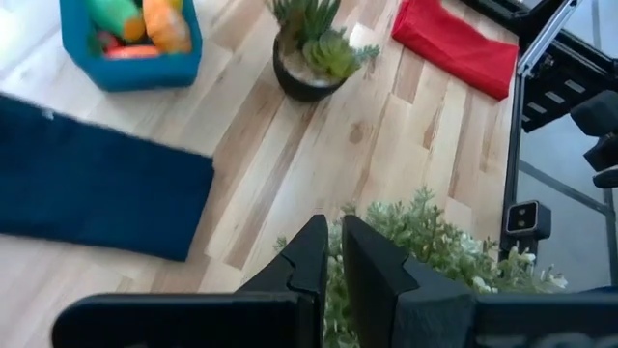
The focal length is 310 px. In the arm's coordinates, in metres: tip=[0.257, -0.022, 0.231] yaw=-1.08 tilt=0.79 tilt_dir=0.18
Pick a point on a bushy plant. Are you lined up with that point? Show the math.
Bushy plant: at (410, 223)
Spot straight below the gripper: (252, 280)
Offset right in the image ≈ 0.088 m
Offset up in the image ≈ 0.029 m
Image right, in the arm's axes = (cos(yaw), sin(yaw)) = (cos(-1.08), sin(-1.08)) = (0.471, -0.882)
Image up, in the arm's axes = (-sin(yaw), cos(yaw)) = (0.882, 0.471)
Move = offset right · image right + offset up · image up = 0.088 · (0.471, -0.882) + 0.029 · (0.882, 0.471) = (0.067, -0.064) m
Goal = tip + move = (0.257, -0.022) + (0.067, -0.064) = (0.324, -0.086) m
Distance to move = √(0.067² + (-0.064)²) = 0.093 m
Lined up (within 0.02 m)? 0.093 ≥ 0.02, so no
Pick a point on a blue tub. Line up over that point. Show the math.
Blue tub: at (168, 72)
Spot straight below the gripper: (252, 280)
Offset right in the image ≈ -0.113 m
Offset up in the image ≈ 0.212 m
Image right, in the arm's axes = (cos(yaw), sin(yaw)) = (cos(-1.08), sin(-1.08)) = (0.471, -0.882)
Image up, in the arm's axes = (-sin(yaw), cos(yaw)) = (0.882, 0.471)
Move = offset right · image right + offset up · image up = -0.113 · (0.471, -0.882) + 0.212 · (0.882, 0.471) = (0.134, 0.200) m
Goal = tip + move = (0.257, -0.022) + (0.134, 0.200) = (0.391, 0.178) m
Distance to move = √(0.134² + 0.200²) = 0.241 m
Already lined up (within 0.02 m)? 0.241 ≥ 0.02, so no
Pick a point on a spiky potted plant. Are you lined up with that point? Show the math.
Spiky potted plant: at (316, 59)
Spot straight below the gripper: (252, 280)
Offset right in the image ≈ 0.048 m
Offset up in the image ≈ 0.244 m
Image right, in the arm's axes = (cos(yaw), sin(yaw)) = (cos(-1.08), sin(-1.08)) = (0.471, -0.882)
Image up, in the arm's axes = (-sin(yaw), cos(yaw)) = (0.882, 0.471)
Move = offset right · image right + offset up · image up = 0.048 · (0.471, -0.882) + 0.244 · (0.882, 0.471) = (0.238, 0.073) m
Goal = tip + move = (0.257, -0.022) + (0.238, 0.073) = (0.495, 0.051) m
Distance to move = √(0.238² + 0.073²) = 0.249 m
Lined up (within 0.02 m)? 0.249 ≥ 0.02, so no
